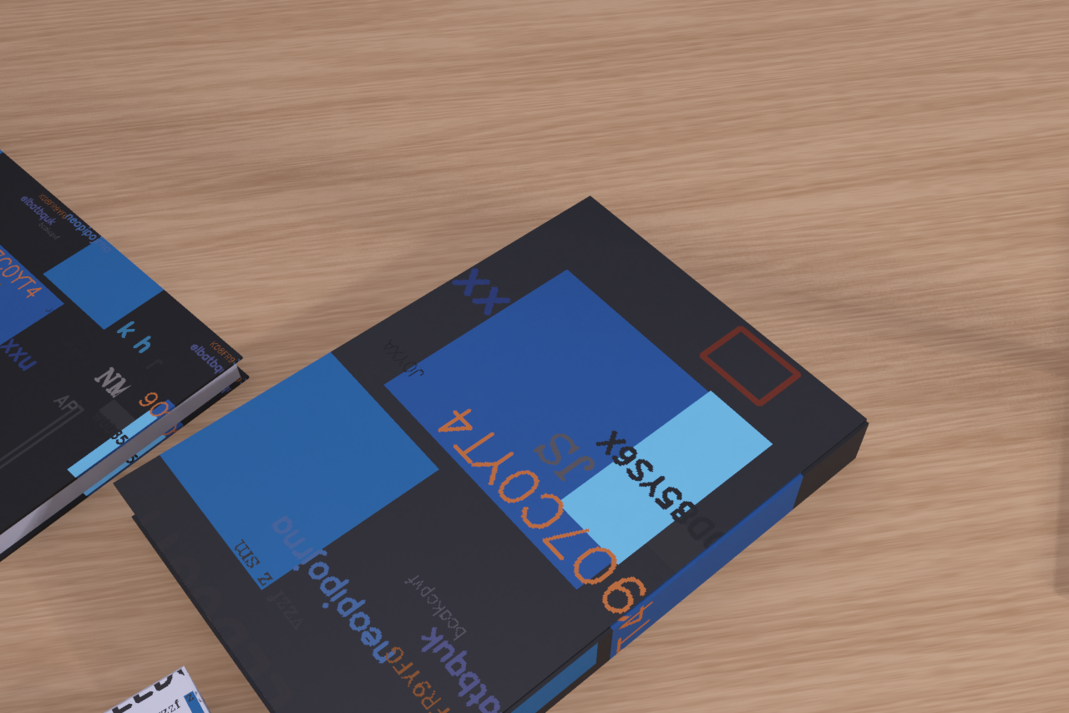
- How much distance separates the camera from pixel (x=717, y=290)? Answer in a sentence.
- Pixel (x=717, y=290) is at a depth of 14.8 inches.
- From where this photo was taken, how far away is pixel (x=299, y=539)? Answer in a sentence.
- In camera coordinates, pixel (x=299, y=539) has a depth of 11.8 inches.
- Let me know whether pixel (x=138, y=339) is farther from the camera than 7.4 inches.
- Yes.
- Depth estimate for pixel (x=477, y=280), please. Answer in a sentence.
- Pixel (x=477, y=280) lies at roughly 14.0 inches from the camera.
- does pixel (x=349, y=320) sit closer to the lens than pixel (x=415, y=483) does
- No.
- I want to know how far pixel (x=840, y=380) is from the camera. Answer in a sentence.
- Pixel (x=840, y=380) sits 13.9 inches from the camera.
